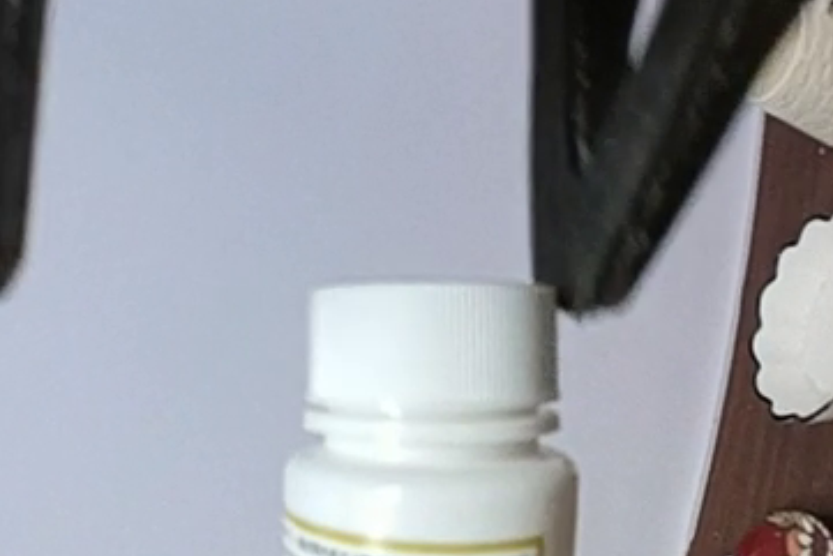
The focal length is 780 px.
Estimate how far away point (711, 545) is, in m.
0.55
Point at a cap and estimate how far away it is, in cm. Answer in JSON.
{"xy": [455, 351], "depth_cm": 7.6}
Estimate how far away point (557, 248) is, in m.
0.10
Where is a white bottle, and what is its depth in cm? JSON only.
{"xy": [430, 513], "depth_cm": 7.1}
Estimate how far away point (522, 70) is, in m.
0.68
